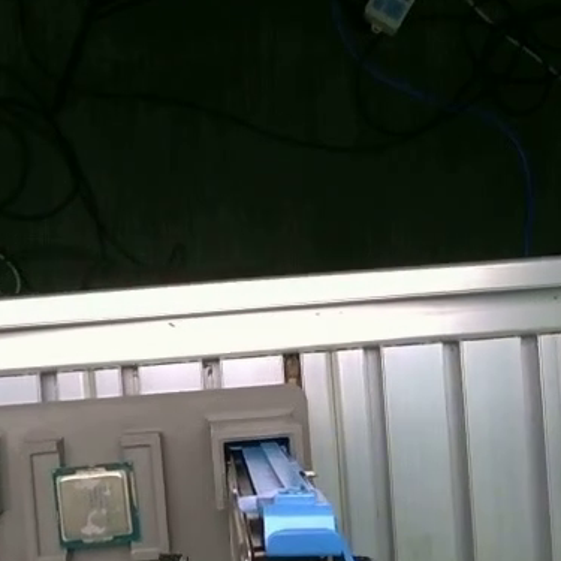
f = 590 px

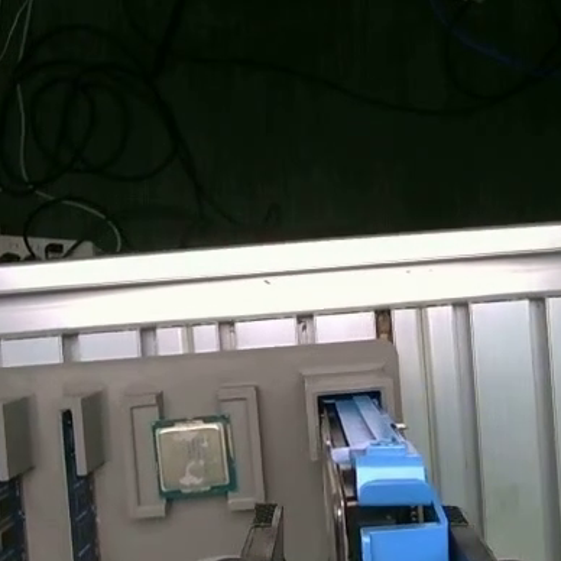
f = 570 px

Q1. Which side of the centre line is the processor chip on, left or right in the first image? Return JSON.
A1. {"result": "left"}

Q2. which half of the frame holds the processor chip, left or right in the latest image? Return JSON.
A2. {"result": "left"}

